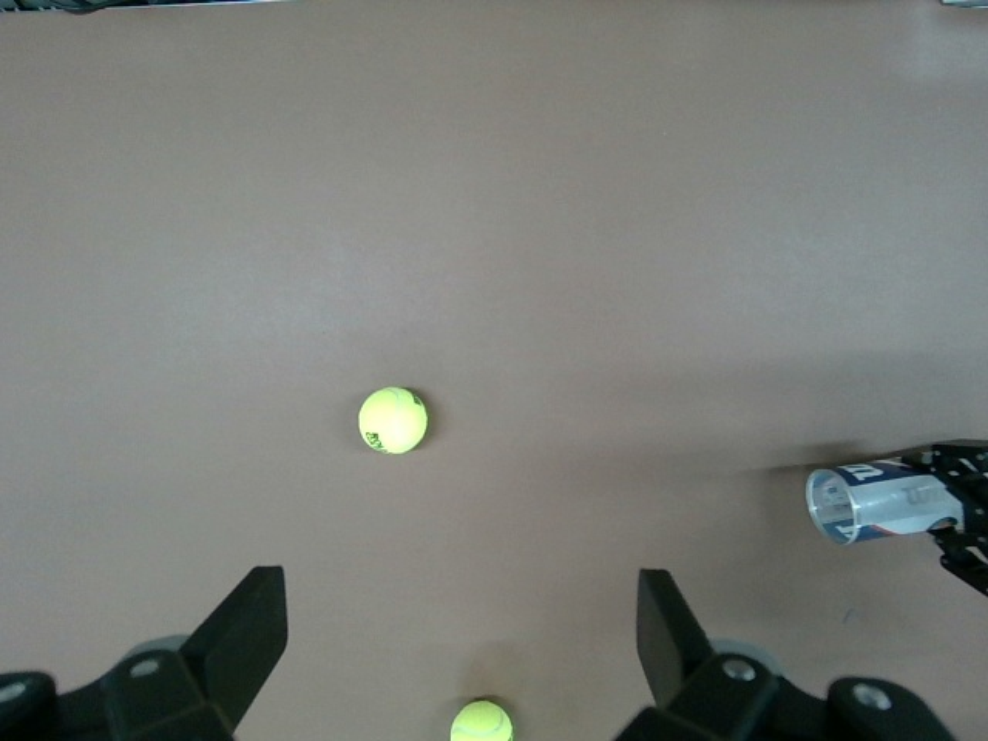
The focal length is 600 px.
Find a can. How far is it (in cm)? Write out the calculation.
Position in the image: (869, 500)
Opposite edges: (878, 460), (889, 536)
Apparent span = √((889 − 878)² + (536 − 460)²) = 77 px
Real span ≈ 7.6 cm
Distance = focal length × real span / apparent span = 600 × 7.6 / 77 = 59.2 cm
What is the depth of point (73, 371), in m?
0.63
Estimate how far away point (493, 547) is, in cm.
64.7
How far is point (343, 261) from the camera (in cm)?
62.3
